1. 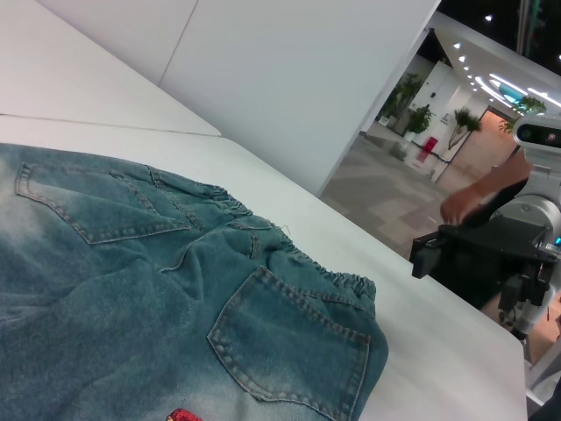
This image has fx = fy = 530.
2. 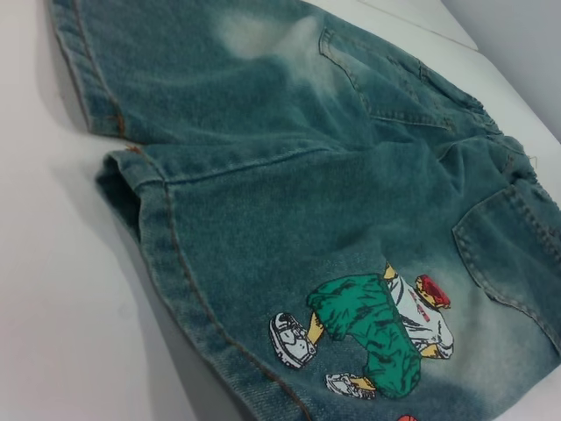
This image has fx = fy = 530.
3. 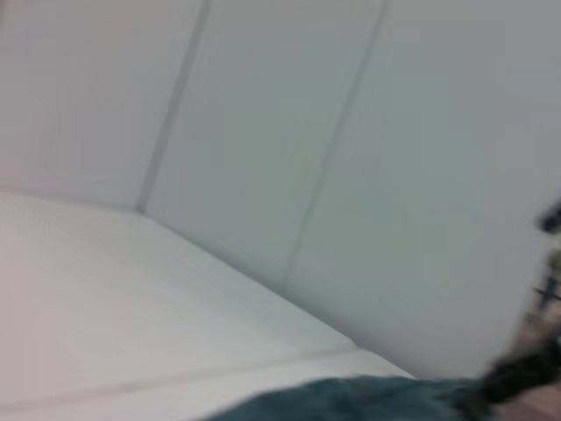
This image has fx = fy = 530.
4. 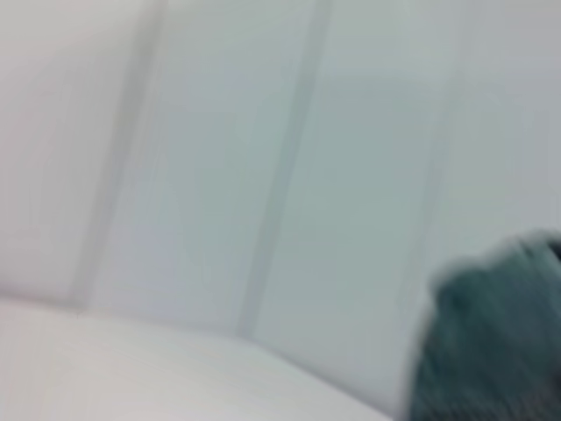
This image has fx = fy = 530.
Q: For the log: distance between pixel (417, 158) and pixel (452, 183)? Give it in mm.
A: 63 mm
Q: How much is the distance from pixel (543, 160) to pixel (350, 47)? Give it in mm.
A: 327 mm
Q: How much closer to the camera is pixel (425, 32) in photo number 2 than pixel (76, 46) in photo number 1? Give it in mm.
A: 207 mm
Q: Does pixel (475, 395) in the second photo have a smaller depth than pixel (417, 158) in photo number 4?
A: yep
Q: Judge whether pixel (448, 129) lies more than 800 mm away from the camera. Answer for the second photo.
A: nope
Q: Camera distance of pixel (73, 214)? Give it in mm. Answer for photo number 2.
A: 211 mm
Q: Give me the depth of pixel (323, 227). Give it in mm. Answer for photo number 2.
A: 299 mm
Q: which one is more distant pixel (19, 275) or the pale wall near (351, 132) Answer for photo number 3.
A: the pale wall near (351, 132)
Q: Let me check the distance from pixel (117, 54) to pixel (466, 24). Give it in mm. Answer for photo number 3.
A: 617 mm
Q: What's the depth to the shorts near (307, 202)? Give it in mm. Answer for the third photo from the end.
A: 298 mm
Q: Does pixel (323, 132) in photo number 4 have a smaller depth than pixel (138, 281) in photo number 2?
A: nope
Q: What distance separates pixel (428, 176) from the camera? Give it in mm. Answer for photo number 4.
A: 796 mm
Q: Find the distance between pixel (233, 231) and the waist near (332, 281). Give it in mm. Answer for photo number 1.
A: 123 mm
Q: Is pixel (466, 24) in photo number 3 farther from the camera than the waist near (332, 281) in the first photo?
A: yep
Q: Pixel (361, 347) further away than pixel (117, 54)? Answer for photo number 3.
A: nope
